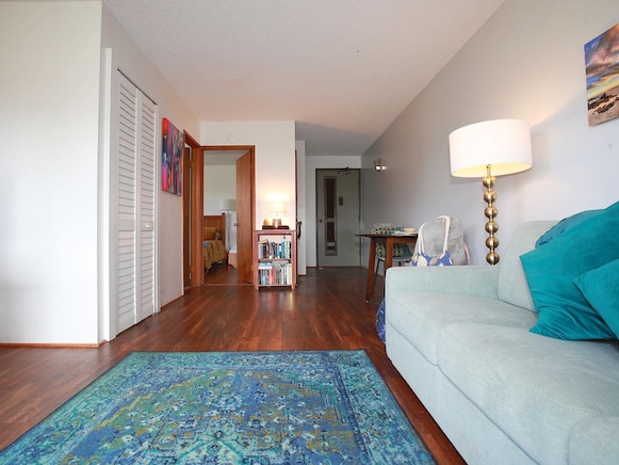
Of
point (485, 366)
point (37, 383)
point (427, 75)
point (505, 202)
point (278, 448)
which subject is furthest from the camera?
point (427, 75)

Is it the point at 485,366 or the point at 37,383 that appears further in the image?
the point at 37,383

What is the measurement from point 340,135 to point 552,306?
193 inches

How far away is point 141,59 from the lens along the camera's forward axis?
287 centimetres

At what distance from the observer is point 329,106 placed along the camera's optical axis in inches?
163

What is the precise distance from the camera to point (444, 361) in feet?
3.47

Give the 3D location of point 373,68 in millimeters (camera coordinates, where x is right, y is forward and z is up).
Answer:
(651, 3136, 1655)

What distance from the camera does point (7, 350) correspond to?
2.13 meters

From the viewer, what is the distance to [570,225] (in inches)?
47.1

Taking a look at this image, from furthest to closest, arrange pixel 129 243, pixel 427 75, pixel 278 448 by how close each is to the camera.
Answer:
1. pixel 427 75
2. pixel 129 243
3. pixel 278 448

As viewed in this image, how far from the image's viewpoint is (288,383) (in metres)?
1.56

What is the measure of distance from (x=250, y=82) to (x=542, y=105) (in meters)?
2.75

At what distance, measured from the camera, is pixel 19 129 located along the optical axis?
2.20 m

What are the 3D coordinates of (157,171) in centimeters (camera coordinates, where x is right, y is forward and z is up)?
(-148, 311, 60)

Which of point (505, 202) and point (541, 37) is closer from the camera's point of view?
point (541, 37)

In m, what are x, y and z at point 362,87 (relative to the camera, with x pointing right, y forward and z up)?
(0.62, 3.57, 1.66)

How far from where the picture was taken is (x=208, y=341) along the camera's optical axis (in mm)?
2204

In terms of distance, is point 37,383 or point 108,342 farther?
point 108,342

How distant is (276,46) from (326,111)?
1646 millimetres

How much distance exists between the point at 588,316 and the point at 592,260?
0.18m

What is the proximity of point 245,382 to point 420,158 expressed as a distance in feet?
10.3

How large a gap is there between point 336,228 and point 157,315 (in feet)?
14.9

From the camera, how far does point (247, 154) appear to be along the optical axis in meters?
4.76
